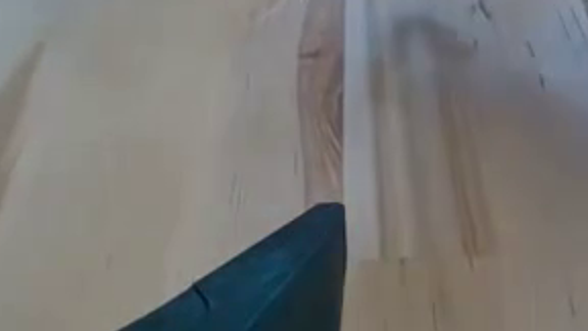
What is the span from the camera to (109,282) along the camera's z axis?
0.586ft

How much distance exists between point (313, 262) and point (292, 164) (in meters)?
0.108

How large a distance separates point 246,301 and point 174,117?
0.146 meters

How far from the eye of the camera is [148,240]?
0.185 m

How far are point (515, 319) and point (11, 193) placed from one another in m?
0.141

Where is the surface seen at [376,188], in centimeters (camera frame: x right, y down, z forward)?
(2.3, 0.6, 18.4)

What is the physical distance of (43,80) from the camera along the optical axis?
0.236 m

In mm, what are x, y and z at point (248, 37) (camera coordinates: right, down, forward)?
(-15, -45, 237)

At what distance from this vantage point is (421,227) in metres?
0.174

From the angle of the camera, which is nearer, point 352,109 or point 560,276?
point 560,276

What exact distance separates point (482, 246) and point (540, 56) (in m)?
0.079

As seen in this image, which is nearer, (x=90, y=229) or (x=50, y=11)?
(x=90, y=229)

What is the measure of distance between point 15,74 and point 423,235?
0.488 feet

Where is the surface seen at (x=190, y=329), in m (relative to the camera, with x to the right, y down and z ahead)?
(-0.010, 0.016, 0.070)

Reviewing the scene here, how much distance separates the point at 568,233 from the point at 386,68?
83 millimetres

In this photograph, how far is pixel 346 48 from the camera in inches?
8.92

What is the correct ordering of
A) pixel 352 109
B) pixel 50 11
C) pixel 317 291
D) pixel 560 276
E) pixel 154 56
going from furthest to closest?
pixel 50 11 → pixel 154 56 → pixel 352 109 → pixel 560 276 → pixel 317 291

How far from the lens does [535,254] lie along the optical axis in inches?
6.38

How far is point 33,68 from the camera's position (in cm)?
24.1

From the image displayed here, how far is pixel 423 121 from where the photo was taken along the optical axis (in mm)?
198

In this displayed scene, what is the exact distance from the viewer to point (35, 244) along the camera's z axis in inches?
7.49

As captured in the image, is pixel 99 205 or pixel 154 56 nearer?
pixel 99 205

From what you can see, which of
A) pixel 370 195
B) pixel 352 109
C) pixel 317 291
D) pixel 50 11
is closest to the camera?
pixel 317 291
